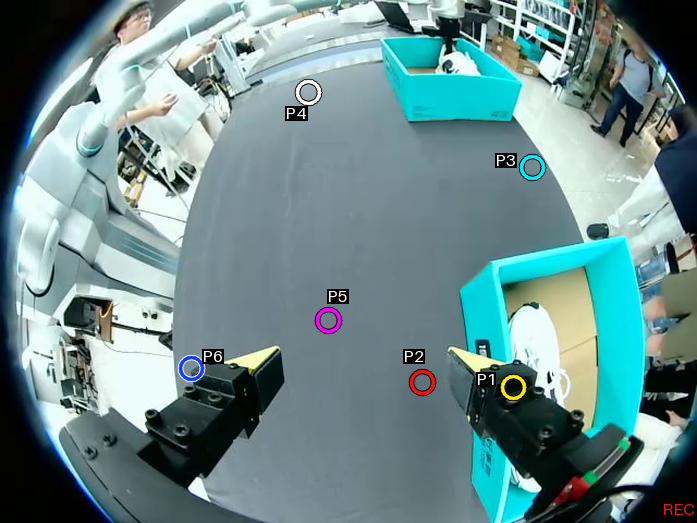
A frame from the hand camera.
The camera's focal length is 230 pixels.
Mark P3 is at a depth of 39.2 centimeters.
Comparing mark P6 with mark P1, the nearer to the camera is mark P1.
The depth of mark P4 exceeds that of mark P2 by 29.3 centimeters.
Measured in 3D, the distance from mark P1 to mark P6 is 58.6 centimeters.
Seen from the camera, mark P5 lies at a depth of 36.6 centimeters.
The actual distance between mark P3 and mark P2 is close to 51.6 centimeters.
